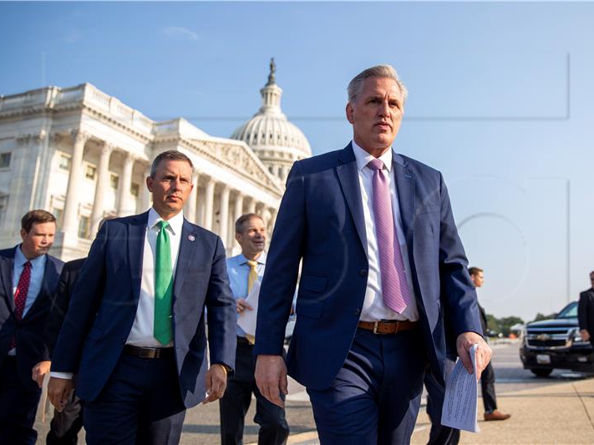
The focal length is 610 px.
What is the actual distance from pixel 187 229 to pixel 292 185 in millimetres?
1124

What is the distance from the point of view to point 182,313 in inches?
136

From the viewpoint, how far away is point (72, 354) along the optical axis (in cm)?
337

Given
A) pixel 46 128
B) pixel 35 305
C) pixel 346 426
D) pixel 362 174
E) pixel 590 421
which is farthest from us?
pixel 46 128

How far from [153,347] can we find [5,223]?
140 ft

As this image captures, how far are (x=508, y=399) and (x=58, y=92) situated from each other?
4208 cm

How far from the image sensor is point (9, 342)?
4.86 metres

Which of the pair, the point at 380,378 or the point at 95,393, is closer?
the point at 380,378

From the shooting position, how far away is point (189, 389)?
11.1 ft

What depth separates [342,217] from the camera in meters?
2.73

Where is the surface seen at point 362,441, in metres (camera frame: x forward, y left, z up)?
(2.46, -0.26, -0.89)

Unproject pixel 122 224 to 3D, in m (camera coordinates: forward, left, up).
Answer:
(3.65, 1.04, -0.01)

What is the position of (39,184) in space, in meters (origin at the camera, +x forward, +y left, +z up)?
(42.53, 17.87, 2.61)

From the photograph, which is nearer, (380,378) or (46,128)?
(380,378)

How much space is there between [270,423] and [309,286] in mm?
2448

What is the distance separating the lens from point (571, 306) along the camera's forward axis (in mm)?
14969

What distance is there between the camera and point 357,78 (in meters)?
2.93

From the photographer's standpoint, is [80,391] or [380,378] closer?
[380,378]

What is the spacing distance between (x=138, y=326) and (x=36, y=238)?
236 centimetres

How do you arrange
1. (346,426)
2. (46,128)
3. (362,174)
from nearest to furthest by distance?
(346,426) < (362,174) < (46,128)

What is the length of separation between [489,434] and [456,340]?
14.2 ft

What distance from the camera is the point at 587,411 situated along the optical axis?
7.88m

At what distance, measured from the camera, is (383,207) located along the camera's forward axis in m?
2.82
